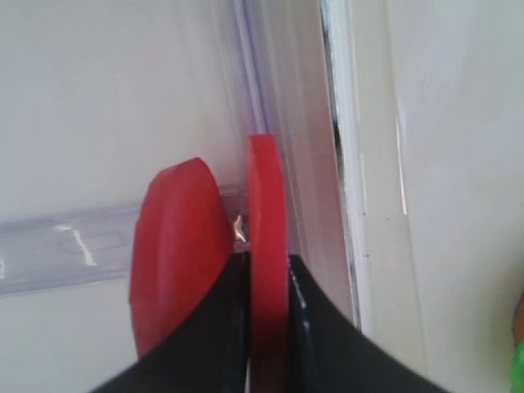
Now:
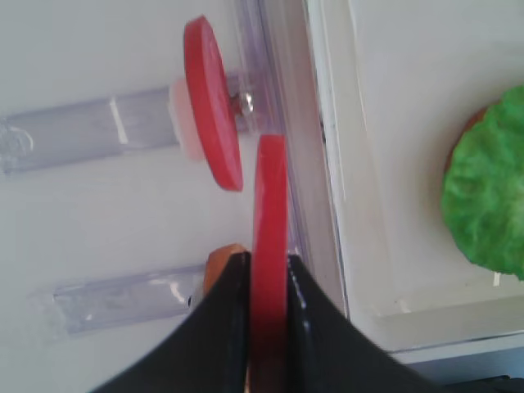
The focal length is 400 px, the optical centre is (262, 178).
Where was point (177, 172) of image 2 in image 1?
hidden
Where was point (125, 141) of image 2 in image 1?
[92, 263]
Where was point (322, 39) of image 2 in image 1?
[354, 148]
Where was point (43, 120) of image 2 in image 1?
out of view
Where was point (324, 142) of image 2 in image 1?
[353, 275]
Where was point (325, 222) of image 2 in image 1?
hidden
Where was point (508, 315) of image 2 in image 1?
out of view
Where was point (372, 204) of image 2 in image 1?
[413, 344]
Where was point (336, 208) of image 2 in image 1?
hidden
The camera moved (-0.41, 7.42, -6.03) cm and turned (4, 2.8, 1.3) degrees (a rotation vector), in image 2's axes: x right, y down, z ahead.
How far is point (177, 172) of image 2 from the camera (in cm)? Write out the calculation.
In image 1: hidden, so can't triangulate
Depth by eye ~ 24.2 cm
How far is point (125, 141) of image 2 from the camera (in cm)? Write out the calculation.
In image 1: (92, 263)
Lens distortion: small
Corrected for the turn = (92, 263) rotated by (-4, -2.8, -1.3) degrees = (67, 299)
Parallax in y = 299 - 141 = 158 px
Pixels from centre = 299 - 178 = 121 px
Depth = (focal length * move down - pixels from centre * move ahead) / parallax = (400 * 7.42 - 121 * (-6.03)) / 158 = (2968 - (-729.63)) / 158 = 3697.63 / 158 = 23.4 cm
